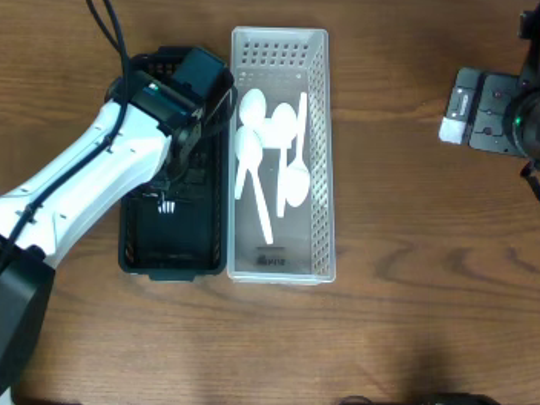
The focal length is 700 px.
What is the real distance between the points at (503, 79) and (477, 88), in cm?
2.7
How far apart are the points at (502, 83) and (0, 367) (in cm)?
45.6
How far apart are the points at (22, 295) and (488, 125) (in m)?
0.41
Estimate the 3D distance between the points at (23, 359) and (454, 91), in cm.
42.4
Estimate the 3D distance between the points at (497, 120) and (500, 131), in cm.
1.0
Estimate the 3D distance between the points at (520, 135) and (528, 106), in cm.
2.3
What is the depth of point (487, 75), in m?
0.59
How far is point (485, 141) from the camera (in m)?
0.60
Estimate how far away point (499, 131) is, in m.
0.59
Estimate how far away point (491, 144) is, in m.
0.59
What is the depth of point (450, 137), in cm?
62.7
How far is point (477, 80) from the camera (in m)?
0.61
